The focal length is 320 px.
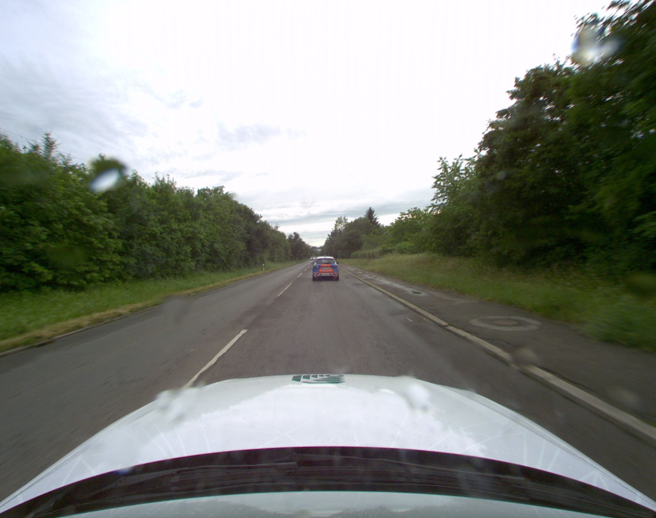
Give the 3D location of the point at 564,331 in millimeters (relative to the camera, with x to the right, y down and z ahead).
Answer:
(4137, 1260, 5800)

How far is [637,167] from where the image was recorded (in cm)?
731

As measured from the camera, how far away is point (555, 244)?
41.5 feet

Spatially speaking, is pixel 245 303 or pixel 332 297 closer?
pixel 245 303

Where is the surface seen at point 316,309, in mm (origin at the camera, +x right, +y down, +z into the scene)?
(-373, 1457, 9325)

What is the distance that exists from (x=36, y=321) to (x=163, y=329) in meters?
5.13

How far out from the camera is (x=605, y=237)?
10678mm

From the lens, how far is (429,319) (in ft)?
25.6

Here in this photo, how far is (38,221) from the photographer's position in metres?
12.1

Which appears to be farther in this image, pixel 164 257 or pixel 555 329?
pixel 164 257

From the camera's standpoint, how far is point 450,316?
7.73 metres

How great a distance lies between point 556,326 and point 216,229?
2900 cm

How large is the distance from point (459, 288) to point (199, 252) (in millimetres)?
22799

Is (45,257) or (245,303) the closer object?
(245,303)

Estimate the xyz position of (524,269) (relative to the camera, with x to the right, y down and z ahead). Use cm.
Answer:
(795, 43, 1331)

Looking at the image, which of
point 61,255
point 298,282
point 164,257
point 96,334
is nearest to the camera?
point 96,334

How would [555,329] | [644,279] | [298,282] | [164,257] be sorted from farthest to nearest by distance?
[164,257]
[298,282]
[644,279]
[555,329]

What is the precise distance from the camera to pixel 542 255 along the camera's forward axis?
12939mm

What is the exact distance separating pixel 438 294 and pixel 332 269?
886 cm

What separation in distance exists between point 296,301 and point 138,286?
1143 centimetres

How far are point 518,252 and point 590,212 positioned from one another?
2350mm

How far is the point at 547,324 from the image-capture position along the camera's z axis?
638 centimetres

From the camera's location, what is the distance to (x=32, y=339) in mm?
6408
